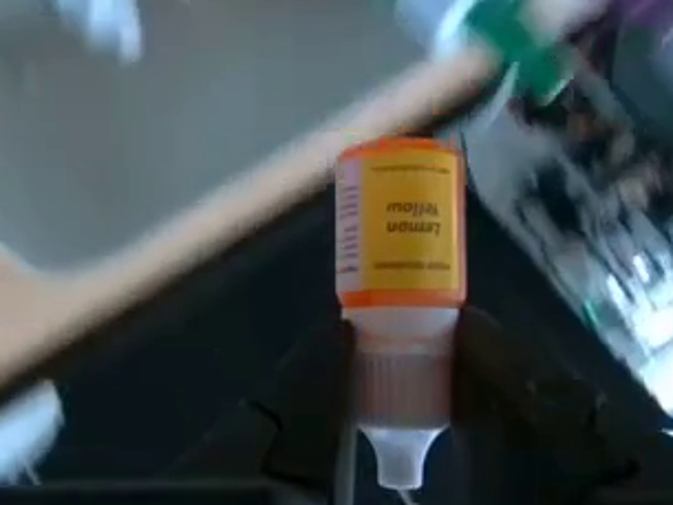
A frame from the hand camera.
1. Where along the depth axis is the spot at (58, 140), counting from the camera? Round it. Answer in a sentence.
The z-distance from the camera to the spot at (58, 140) is 8in.
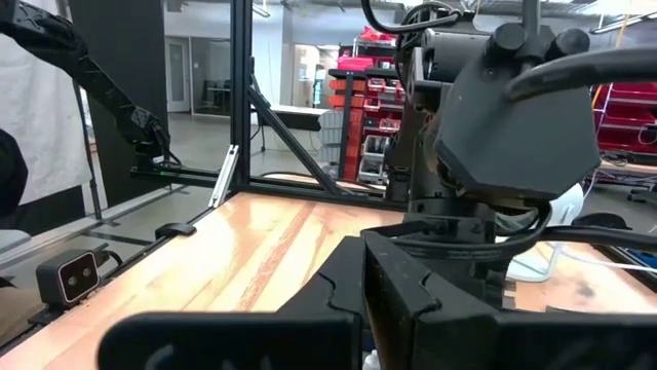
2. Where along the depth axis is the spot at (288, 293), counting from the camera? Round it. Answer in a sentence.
The z-distance from the camera to the spot at (288, 293) is 16in.
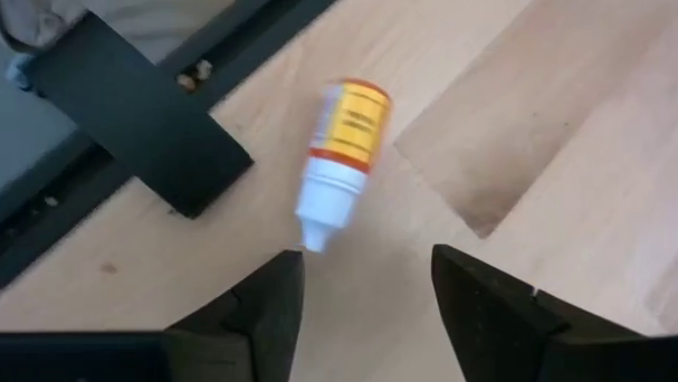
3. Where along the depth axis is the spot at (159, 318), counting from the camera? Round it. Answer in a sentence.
The z-distance from the camera to the spot at (159, 318) is 4in.
